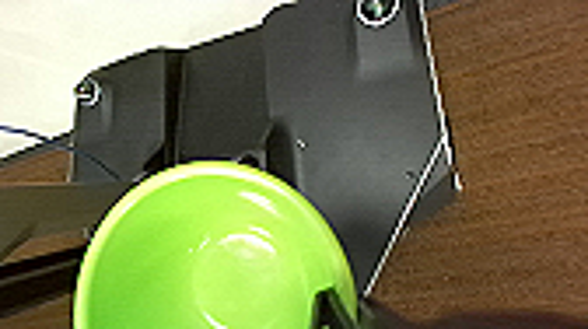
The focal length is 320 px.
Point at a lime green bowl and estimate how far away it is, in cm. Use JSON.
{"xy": [215, 253], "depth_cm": 17.6}
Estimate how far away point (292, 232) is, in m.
0.16
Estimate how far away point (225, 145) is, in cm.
51.7
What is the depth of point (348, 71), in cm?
43.4
